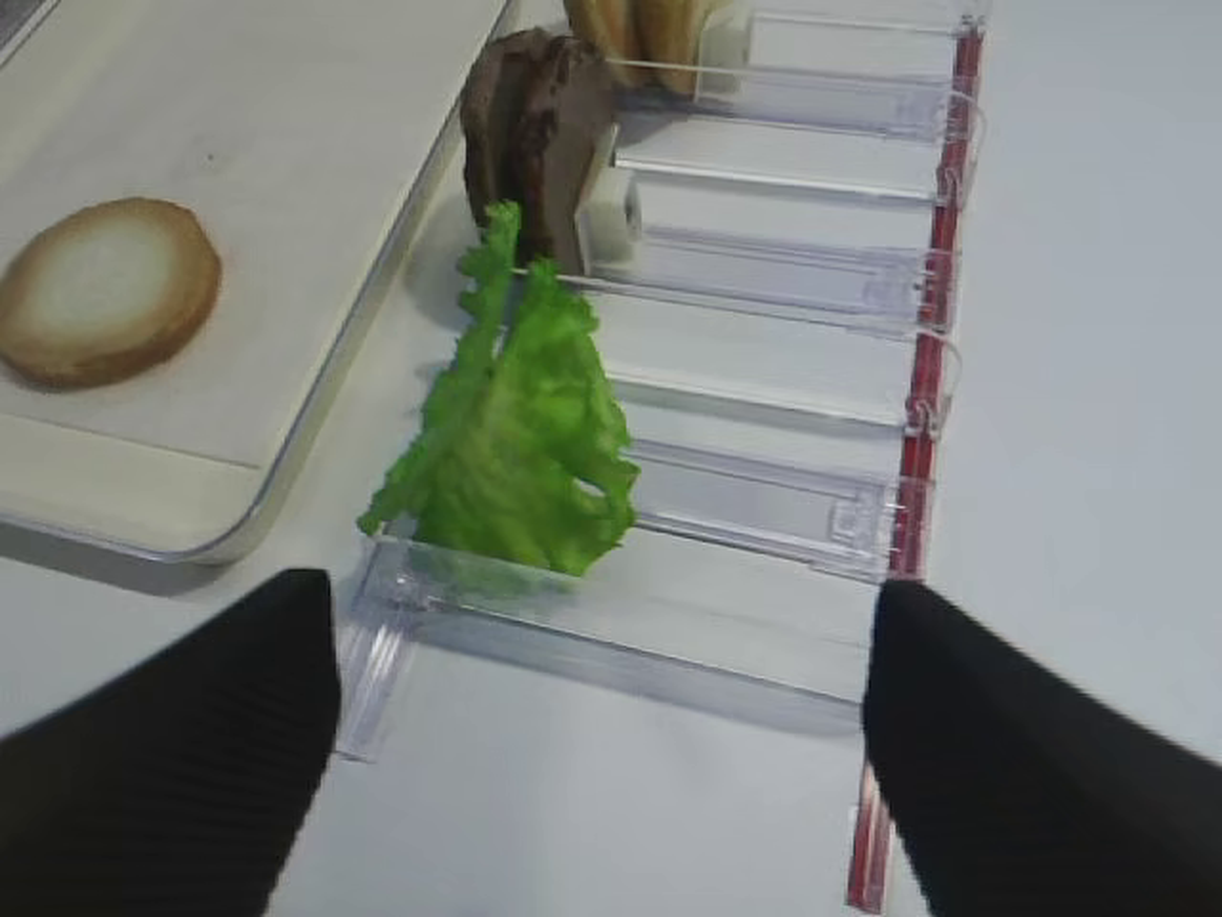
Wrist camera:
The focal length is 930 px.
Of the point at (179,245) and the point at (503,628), the point at (179,245) is higher.
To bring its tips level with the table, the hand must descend 189 mm.
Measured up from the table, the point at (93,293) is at 21 mm.
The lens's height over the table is 306 mm.
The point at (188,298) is 19 mm above the table.
